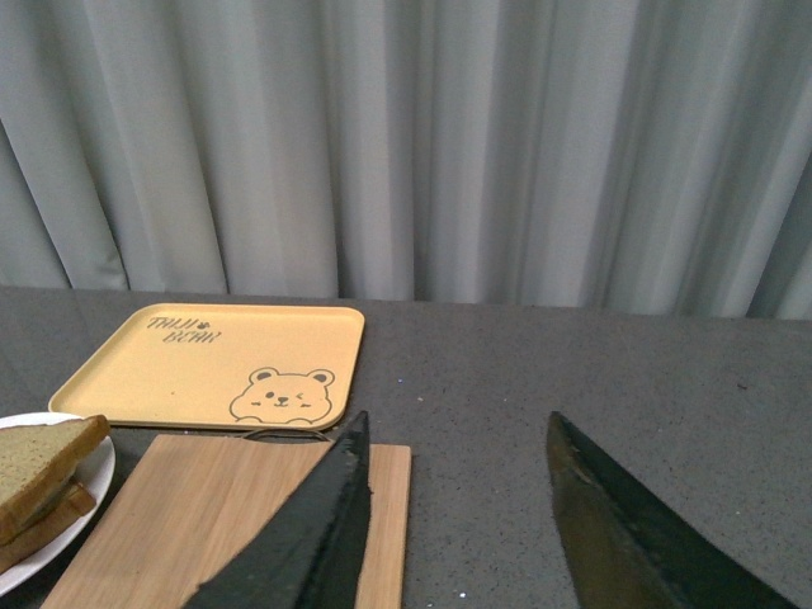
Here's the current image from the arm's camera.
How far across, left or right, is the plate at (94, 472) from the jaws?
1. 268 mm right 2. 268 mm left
2
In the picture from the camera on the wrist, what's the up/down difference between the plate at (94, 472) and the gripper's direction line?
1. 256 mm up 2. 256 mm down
2
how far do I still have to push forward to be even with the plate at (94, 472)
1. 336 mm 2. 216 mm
2
